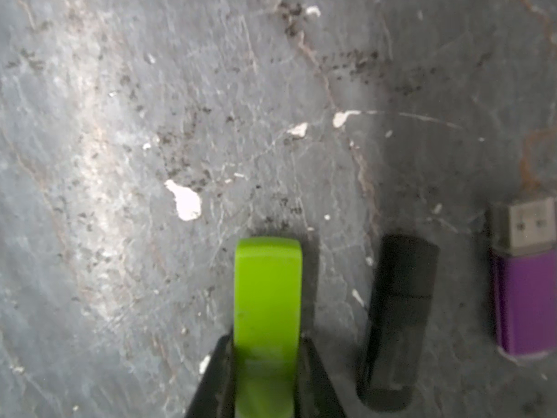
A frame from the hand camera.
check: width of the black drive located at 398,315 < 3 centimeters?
yes
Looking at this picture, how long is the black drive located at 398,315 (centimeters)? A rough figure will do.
approx. 5 centimeters
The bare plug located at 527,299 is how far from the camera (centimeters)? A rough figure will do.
approx. 9 centimeters
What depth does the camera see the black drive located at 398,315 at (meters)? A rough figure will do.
approx. 0.09 meters
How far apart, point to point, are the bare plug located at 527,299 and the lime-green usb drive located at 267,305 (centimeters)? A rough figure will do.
approx. 8 centimeters
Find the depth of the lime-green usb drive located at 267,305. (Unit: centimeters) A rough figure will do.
approx. 9 centimeters
